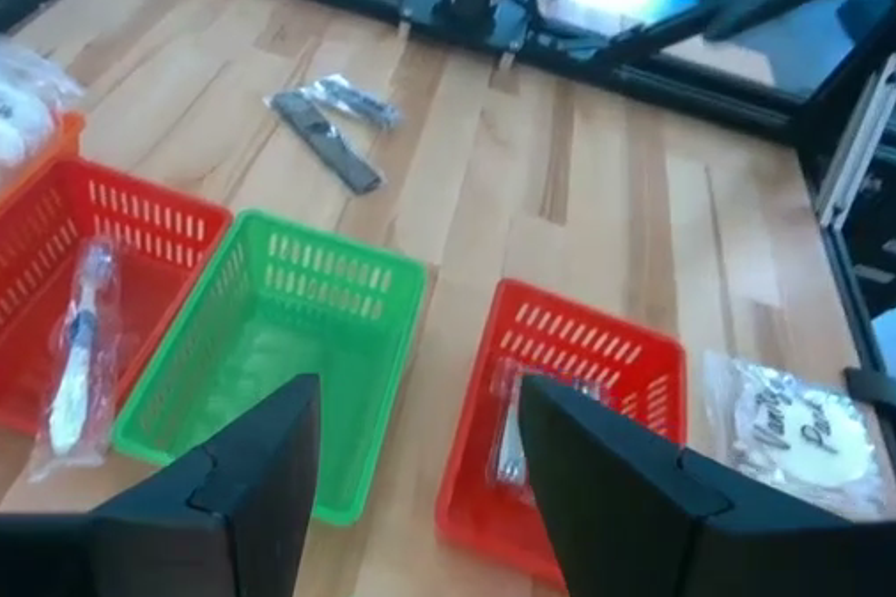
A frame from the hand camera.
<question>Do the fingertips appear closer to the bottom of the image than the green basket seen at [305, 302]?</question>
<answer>Yep.</answer>
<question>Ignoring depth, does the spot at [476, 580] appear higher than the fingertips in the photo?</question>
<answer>Nope.</answer>
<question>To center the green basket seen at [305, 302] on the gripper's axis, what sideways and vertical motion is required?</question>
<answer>Left: 5.6 centimetres / down: 7.0 centimetres.</answer>
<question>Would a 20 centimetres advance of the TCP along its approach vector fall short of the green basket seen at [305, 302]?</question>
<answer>Yep.</answer>
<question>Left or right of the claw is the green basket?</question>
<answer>Left.</answer>
